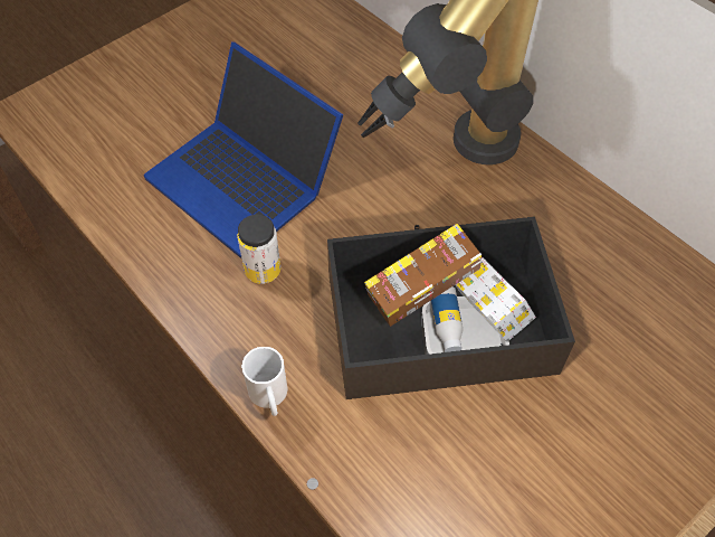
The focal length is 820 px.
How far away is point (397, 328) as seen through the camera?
4.922ft

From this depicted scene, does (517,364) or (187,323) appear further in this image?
(187,323)

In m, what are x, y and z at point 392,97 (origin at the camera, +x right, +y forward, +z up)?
(0.063, 1.463, 0.304)

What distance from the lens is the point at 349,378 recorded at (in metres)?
1.357

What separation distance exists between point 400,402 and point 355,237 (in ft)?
0.987

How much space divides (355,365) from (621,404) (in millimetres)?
472

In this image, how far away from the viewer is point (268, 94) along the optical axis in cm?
164.9

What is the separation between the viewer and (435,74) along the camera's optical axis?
1387 millimetres

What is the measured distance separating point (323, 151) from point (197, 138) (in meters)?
0.316

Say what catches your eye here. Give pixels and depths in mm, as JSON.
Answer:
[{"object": "laptop", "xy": [251, 152], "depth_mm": 1726}, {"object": "box", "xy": [496, 301], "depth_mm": 1396}, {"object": "jar", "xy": [259, 248], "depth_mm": 1459}]

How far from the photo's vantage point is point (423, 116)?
1.800 meters

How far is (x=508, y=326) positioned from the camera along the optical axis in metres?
1.403

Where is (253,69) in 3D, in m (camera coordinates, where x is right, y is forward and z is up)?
(-0.212, 1.654, 0.403)

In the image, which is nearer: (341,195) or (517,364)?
(517,364)

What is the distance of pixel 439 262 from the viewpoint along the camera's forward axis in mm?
1382

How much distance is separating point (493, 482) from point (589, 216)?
0.596m

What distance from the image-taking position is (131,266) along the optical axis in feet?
5.177

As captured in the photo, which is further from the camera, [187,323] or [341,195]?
[341,195]
